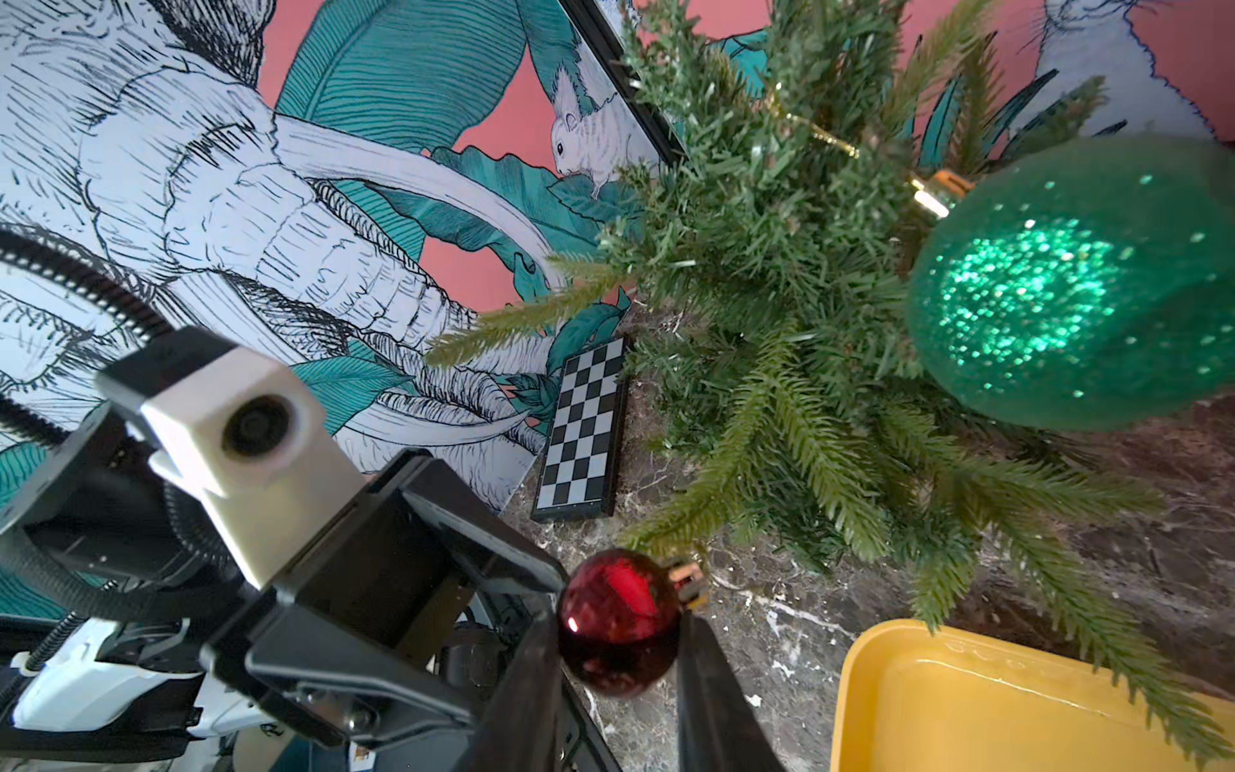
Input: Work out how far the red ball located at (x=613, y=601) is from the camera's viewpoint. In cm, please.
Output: About 9 cm.
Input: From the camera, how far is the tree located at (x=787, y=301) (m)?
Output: About 0.21 m.
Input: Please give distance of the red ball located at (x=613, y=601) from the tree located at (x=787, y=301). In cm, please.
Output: About 17 cm.
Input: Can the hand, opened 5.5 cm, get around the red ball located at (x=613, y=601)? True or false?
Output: True.
